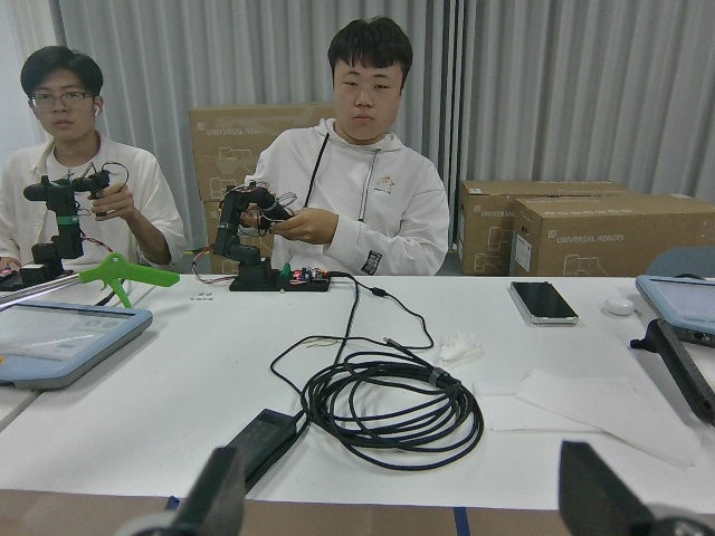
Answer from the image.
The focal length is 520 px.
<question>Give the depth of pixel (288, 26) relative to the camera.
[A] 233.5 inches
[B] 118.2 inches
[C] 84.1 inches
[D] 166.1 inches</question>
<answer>[B]</answer>
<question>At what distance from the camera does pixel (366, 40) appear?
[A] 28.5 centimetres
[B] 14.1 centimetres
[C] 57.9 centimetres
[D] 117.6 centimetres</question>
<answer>[D]</answer>
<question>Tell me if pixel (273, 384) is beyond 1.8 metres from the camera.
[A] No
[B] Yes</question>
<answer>[A]</answer>
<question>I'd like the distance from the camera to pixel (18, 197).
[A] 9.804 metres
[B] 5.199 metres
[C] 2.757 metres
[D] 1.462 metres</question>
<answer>[D]</answer>
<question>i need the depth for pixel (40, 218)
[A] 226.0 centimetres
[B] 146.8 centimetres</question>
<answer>[B]</answer>
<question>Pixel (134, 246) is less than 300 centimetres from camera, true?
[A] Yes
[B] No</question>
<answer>[A]</answer>
